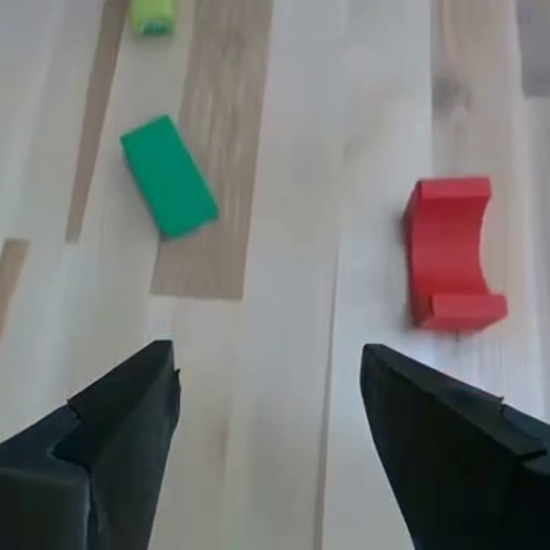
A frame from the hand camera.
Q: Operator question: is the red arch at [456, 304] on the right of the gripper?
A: yes
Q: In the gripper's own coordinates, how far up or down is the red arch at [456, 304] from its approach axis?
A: down by 2.2 cm
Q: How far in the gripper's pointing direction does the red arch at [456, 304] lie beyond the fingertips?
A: 8.1 cm
